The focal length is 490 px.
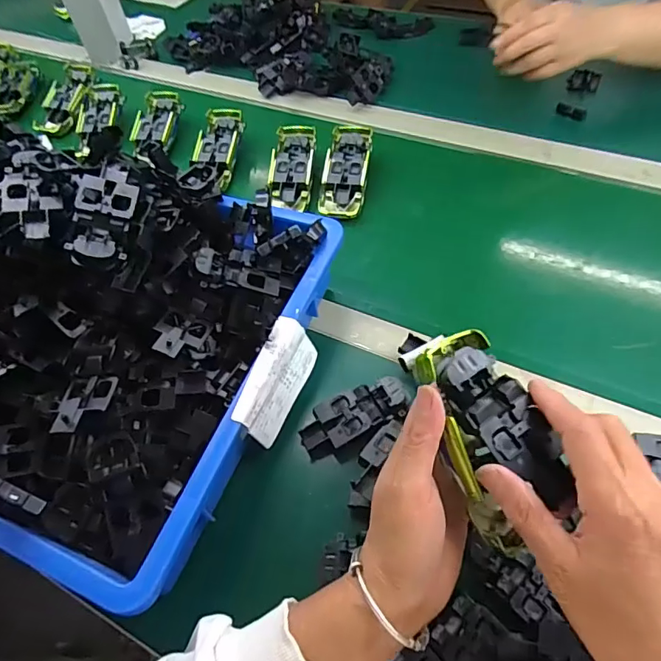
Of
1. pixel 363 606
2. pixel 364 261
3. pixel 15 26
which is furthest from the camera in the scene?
pixel 15 26

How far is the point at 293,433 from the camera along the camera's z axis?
44.8 centimetres

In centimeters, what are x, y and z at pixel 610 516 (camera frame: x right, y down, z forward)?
(12.9, 8.6, 22.5)

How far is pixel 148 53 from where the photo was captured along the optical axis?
876 mm

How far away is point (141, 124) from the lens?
2.348ft

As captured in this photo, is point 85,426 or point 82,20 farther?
point 82,20

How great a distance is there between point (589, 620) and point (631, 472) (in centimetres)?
7.1

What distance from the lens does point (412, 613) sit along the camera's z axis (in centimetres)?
26.7

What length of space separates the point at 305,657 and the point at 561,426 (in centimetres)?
18.7

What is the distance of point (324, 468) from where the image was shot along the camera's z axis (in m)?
0.427

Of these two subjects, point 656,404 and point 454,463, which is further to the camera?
point 656,404

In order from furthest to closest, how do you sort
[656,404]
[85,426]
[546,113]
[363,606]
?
[546,113] > [656,404] > [85,426] > [363,606]

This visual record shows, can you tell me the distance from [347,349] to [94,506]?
10.29 inches

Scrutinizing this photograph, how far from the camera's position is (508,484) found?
26.4 centimetres

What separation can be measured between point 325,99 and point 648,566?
718 mm

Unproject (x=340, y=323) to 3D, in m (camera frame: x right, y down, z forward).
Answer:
(0.010, -0.007, 0.509)

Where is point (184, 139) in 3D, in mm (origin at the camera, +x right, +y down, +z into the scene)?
(-222, -290, 741)

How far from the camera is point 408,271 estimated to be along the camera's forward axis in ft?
1.799

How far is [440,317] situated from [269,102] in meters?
0.471

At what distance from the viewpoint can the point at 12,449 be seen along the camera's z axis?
40.1cm

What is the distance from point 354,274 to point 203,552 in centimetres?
31.9

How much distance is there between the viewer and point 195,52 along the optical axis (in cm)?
82.8

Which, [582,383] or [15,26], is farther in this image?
[15,26]
